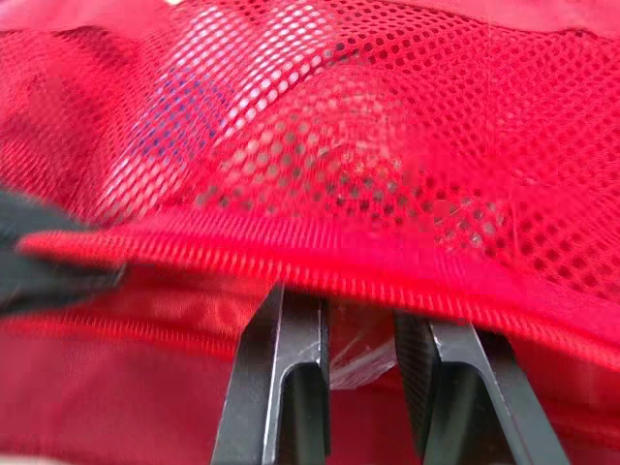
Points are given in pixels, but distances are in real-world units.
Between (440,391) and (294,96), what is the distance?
0.254 ft

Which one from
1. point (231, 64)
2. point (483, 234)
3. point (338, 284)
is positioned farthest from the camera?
point (231, 64)

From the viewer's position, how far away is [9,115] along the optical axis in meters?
0.118

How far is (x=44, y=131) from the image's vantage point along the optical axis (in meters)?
0.119

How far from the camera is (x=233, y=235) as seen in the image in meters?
0.070

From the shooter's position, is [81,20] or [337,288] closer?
[337,288]

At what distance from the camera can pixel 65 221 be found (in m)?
0.077

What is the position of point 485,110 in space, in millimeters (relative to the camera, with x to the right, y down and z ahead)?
(50, -36, 110)

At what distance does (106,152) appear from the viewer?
0.112m

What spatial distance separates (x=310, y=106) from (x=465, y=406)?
76 mm

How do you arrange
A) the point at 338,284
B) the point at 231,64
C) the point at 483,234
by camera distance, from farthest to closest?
the point at 231,64
the point at 483,234
the point at 338,284

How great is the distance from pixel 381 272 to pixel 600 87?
0.110 meters

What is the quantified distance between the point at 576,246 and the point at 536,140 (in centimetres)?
3.9

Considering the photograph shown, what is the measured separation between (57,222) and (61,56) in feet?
0.297

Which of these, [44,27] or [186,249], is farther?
[44,27]

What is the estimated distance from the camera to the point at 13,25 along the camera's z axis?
146 millimetres

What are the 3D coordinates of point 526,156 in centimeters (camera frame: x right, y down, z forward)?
(6.0, -2.1, 10.5)

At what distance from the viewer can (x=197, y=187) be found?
9.2 cm

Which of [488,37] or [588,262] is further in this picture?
[488,37]

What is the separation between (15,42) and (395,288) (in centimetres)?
16.4

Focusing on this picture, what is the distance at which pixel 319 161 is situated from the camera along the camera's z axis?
89mm

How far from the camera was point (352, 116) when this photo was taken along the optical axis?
9.8cm

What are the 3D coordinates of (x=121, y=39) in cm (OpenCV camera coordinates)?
(-7.3, -7.3, 14.1)
